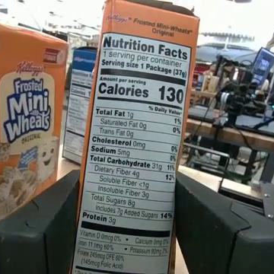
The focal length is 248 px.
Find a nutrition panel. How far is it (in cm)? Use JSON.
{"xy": [87, 221], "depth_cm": 9.0}
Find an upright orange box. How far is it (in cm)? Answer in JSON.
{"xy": [0, 121], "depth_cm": 12.8}
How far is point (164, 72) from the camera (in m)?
0.094
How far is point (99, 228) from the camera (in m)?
0.090
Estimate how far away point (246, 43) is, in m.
4.719
